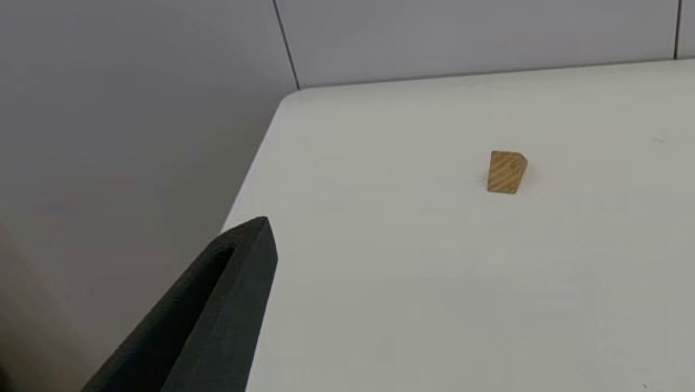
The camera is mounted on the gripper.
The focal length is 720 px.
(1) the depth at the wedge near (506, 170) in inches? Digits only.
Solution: 22.8
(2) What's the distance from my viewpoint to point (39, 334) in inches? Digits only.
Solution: 48.1
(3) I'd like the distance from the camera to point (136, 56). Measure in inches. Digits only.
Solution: 32.1
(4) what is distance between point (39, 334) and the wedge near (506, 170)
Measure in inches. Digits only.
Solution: 35.9
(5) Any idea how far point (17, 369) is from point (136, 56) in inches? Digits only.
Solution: 28.3
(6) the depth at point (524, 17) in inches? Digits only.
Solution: 28.1
